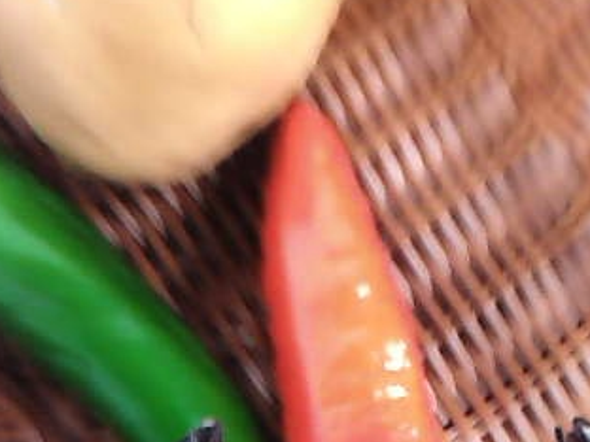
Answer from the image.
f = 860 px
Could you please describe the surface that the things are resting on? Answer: They are resting on a brown woven surface that looks like wicker.
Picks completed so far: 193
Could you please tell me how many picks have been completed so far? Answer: So far, 193 picks have been completed.
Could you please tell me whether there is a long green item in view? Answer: Yes, there is a long green item at the left of the photo.
Can you see whether the green pepper at (25, 278) or the point at (435, 267) is farther from the camera? Answer: The point at (435, 267).
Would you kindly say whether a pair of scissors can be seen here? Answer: No, there are no scissors.
